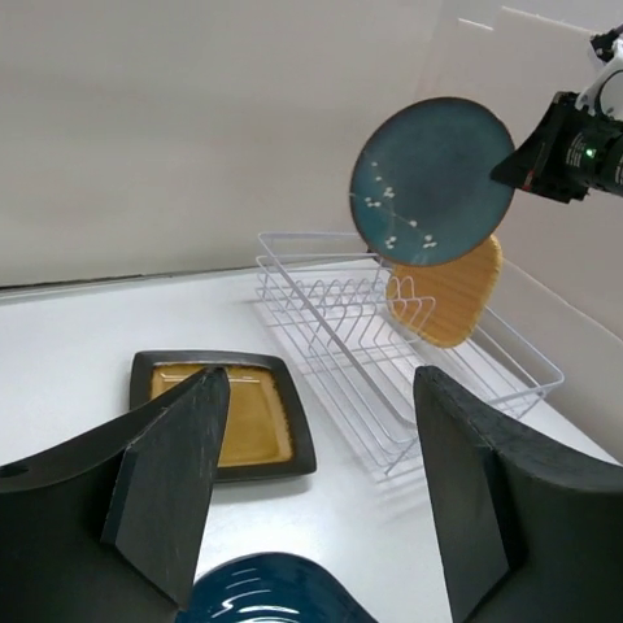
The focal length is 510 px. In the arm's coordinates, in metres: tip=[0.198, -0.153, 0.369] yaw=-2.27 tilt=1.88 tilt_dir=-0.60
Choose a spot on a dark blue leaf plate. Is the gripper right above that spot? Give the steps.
Dark blue leaf plate: pixel (264, 591)
Spot straight below the gripper: below the image
Error right in the image ≈ 0.040 m
Error up in the image ≈ 0.113 m
Image right, in the arm's axes = (cos(yaw), sin(yaw)) = (cos(-2.27), sin(-2.27)) = (-0.644, -0.765)
Image up, in the arm's axes = (-sin(yaw), cos(yaw)) = (0.765, -0.644)
Move = error right * image right + error up * image up = 0.040 * (-0.644, -0.765) + 0.113 * (0.765, -0.644) = (0.061, -0.103) m
New position = tip + move = (0.198, -0.153) + (0.061, -0.103) = (0.259, -0.256) m
Length of the move = sqrt(0.061^2 + (-0.103)^2) = 0.120 m
Lined up (within 0.02 m)? 0.120 >= 0.02, so no
